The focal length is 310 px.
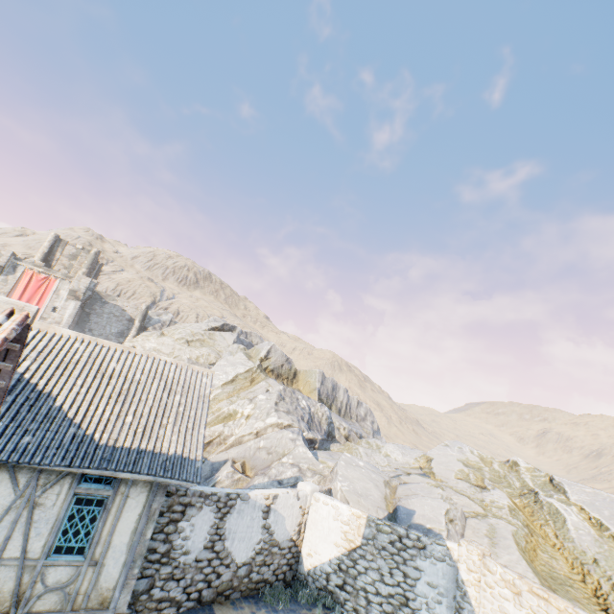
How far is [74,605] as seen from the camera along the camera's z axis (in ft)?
22.6

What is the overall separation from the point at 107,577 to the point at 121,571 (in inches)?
10.7

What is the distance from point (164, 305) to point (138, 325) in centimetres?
3698

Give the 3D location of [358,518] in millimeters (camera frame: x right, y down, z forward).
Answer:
(1873, 7720, 11203)

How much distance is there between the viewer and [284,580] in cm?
1086

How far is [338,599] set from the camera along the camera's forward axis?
1048cm

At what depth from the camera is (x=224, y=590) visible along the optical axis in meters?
9.38

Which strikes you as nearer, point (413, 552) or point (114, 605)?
point (114, 605)

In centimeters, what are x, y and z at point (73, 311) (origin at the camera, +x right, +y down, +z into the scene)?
(-2661, 49, 3497)

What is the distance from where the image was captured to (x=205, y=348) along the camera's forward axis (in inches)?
1501

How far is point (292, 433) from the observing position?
19281 millimetres

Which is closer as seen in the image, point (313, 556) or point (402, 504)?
point (313, 556)

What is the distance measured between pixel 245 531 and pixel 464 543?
7.02 metres

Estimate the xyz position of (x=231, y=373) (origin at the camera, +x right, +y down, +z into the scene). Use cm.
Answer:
(-777, 688, 3169)

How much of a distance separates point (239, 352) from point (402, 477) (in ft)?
71.1

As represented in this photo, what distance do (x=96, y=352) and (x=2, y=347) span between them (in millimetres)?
4932

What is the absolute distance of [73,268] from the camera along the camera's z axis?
4012 centimetres

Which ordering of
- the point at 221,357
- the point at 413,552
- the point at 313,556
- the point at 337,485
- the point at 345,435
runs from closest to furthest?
the point at 413,552 < the point at 313,556 < the point at 337,485 < the point at 345,435 < the point at 221,357

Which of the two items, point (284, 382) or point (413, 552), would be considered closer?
point (413, 552)

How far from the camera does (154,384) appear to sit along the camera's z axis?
31.7 feet

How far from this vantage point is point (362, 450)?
23.5 meters

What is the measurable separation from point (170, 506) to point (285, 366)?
1039 inches

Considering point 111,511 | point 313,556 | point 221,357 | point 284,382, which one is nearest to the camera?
point 111,511
